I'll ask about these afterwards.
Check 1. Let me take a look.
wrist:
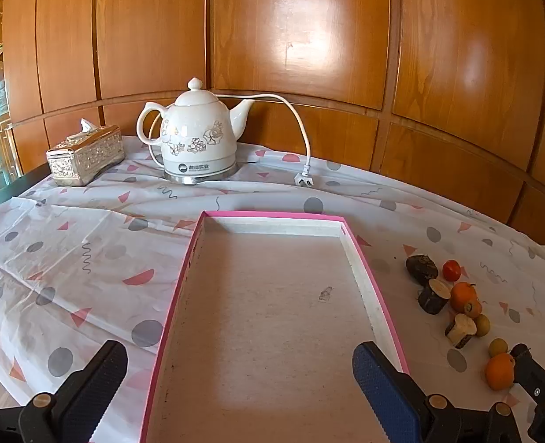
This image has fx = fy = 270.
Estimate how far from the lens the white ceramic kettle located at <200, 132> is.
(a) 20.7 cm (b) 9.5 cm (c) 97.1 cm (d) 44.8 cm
(d)
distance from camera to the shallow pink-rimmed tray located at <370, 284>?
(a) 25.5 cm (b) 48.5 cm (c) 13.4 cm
(a)
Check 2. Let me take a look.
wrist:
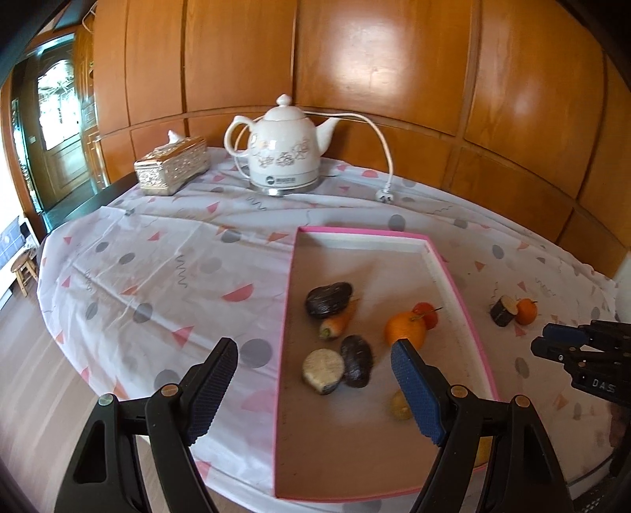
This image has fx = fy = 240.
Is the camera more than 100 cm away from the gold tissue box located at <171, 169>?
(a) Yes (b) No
(b)
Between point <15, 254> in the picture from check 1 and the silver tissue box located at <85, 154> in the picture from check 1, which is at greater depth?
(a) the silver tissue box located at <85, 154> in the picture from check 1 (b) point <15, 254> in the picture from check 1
(a)
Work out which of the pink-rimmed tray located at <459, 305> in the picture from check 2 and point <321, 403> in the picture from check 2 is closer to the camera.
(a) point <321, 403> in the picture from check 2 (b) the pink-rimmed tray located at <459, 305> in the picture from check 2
(a)
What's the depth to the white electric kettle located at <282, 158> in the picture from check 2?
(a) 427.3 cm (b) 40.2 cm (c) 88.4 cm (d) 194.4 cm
(b)
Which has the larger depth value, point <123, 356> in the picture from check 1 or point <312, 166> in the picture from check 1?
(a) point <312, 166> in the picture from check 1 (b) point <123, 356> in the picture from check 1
(a)
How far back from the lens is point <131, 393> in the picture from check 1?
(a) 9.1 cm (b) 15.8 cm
(b)
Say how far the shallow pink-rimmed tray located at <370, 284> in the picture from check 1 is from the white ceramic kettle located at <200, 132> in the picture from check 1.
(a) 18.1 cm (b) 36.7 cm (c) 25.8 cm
(b)
